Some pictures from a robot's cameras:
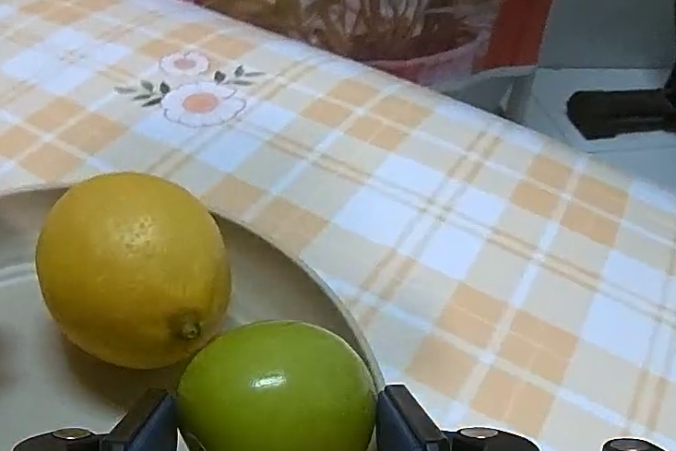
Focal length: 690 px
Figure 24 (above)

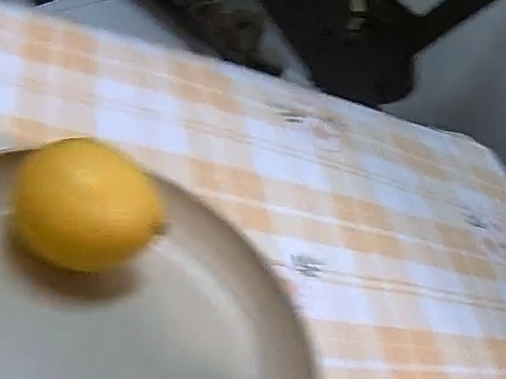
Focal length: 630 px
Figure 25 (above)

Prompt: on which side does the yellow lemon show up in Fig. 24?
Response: left

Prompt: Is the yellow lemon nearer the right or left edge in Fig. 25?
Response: left

